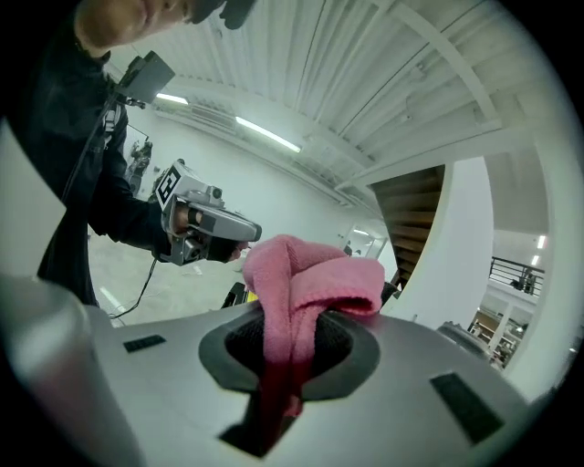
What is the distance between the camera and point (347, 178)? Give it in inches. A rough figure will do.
103 inches.
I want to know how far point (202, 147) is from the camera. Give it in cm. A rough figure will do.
291 centimeters.
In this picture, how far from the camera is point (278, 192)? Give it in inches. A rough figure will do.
131 inches.
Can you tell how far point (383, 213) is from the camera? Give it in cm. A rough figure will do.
225 centimeters.
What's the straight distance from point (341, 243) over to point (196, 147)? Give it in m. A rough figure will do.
4.70 meters.
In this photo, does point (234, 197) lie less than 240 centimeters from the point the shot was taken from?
No.
